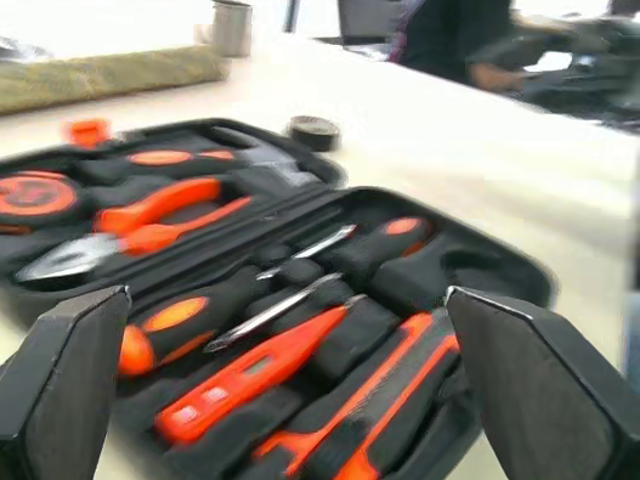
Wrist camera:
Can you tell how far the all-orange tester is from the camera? 195 mm
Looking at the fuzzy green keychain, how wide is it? I can't find the fuzzy green keychain in this picture.
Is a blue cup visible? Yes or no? No
